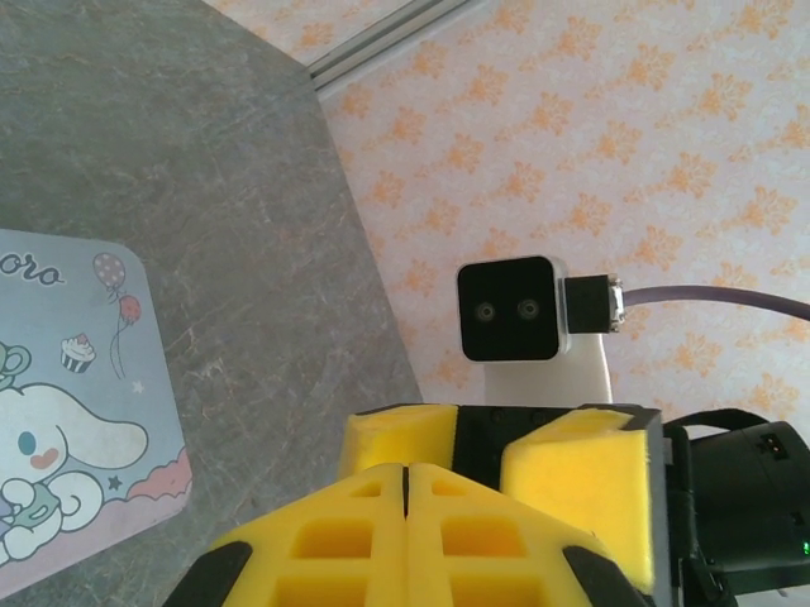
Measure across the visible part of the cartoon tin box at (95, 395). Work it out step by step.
True span ≈ 13.0 cm
Endpoints: (95, 242), (95, 551)
Span in the image = 551 − 242 = 309 px
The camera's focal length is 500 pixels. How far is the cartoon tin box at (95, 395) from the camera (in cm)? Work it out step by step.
Depth = focal length × true span / span in the image = 500 × 13.0 / 309 = 21.0 cm
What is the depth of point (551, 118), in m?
0.653
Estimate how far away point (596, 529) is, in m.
0.103
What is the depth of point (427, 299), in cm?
73.6
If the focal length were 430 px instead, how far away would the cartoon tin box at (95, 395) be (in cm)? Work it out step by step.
Depth = focal length × true span / span in the image = 430 × 13.0 / 309 = 18.1 cm
